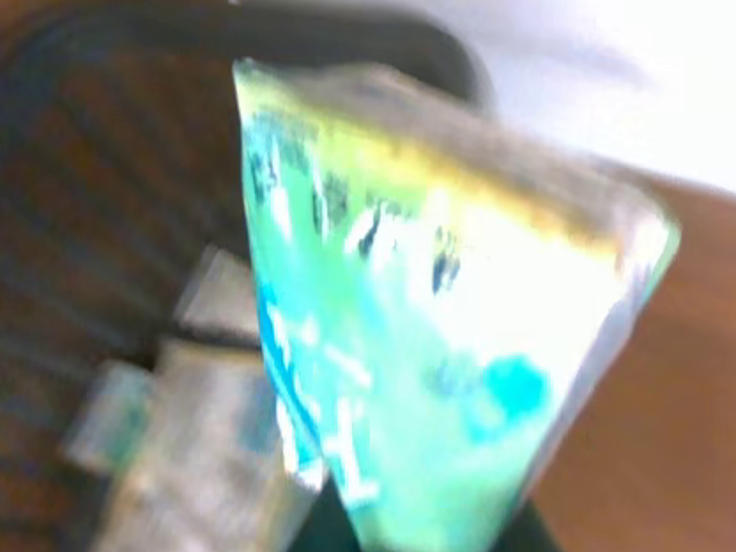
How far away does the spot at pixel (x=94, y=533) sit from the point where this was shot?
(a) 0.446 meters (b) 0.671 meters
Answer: a
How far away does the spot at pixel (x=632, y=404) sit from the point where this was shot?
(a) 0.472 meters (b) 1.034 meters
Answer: a
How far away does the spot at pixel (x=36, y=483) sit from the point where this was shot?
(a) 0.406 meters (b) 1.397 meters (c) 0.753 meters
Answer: a
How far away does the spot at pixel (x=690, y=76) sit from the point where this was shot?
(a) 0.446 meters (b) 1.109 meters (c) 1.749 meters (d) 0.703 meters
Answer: a
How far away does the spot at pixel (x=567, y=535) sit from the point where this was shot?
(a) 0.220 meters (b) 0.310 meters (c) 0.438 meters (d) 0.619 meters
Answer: c
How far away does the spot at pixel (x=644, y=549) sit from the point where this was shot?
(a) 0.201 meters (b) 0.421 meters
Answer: b
